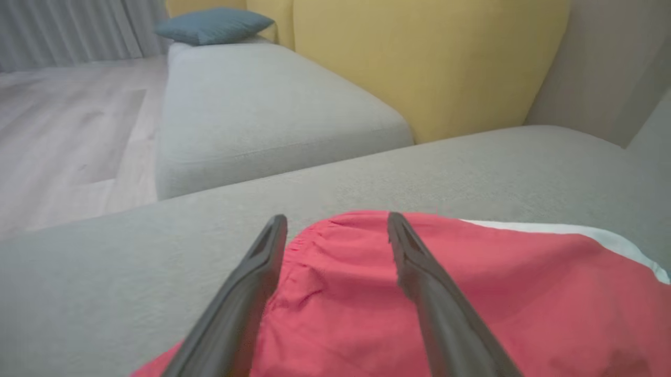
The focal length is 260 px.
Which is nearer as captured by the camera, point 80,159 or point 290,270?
point 290,270

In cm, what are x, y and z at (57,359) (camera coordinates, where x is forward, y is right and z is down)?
(15.7, -18.5, 10.7)

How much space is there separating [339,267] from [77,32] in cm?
376.8

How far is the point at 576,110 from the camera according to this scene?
591 mm

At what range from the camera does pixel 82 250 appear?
235 millimetres

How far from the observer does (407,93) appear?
2.134 feet

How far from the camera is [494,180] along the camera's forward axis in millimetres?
326

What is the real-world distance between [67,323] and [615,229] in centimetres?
50.9

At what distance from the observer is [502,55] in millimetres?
502

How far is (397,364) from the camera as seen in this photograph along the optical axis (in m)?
0.14

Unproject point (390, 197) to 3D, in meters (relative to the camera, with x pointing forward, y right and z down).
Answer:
(0.295, 0.063, -0.003)

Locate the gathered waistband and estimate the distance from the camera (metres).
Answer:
(314, 236), 0.176 metres

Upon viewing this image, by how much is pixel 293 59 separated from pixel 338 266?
101.8cm

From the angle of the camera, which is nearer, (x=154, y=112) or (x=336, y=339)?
(x=336, y=339)

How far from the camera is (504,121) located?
0.63m

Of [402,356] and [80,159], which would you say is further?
[80,159]

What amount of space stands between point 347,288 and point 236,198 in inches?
7.91

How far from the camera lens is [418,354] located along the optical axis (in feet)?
0.47
